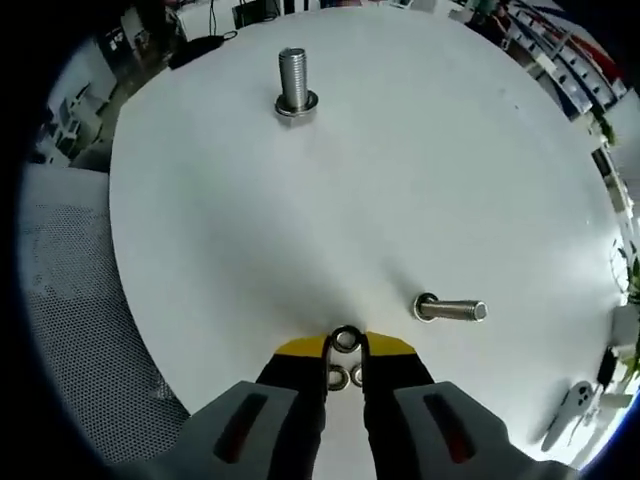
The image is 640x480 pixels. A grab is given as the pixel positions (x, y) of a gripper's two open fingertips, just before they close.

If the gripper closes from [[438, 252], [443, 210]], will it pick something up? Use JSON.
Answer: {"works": false, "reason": "misses"}

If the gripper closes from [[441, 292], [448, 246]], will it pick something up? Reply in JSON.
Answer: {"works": false, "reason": "finger_hits_object"}

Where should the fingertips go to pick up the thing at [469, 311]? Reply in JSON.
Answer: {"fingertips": [[442, 337], [451, 280]]}

